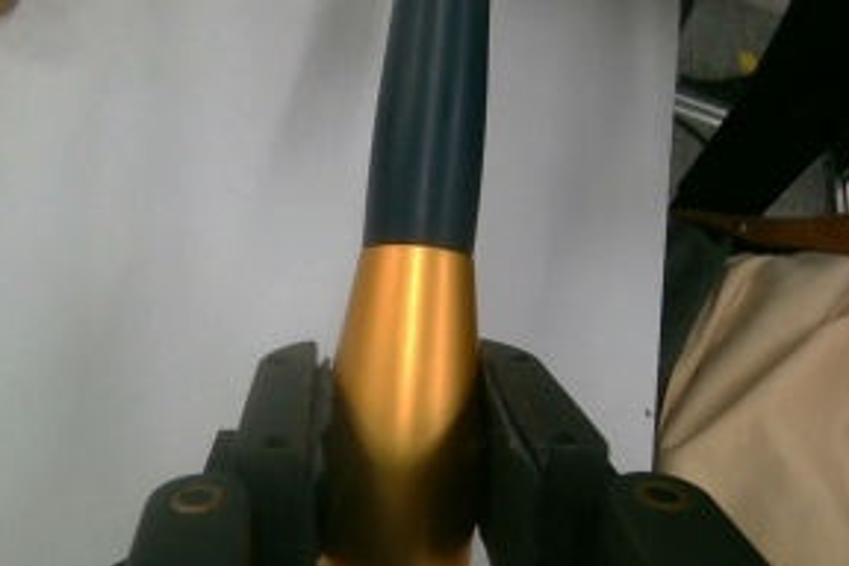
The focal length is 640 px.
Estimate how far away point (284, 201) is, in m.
0.194
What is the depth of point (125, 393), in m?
0.164
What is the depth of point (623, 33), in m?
0.252
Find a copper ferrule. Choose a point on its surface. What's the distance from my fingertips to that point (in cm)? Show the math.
Where the fingertips would meet: pixel (388, 396), depth ≈ 11.4 cm
Copper ferrule: pixel (399, 437), depth ≈ 7.7 cm
Forward = object depth - fingertip depth = 7.7 - 11.4 = -3.7 cm
Right of the fingertips ≈ -0.2 cm
Down from the fingertips ≈ 0.3 cm
Distance = sqrt(forward^2 + right^2 + down^2) = sqrt((-3.7)^2 + (-0.2)^2 + 0.3^2) = 3.7 cm
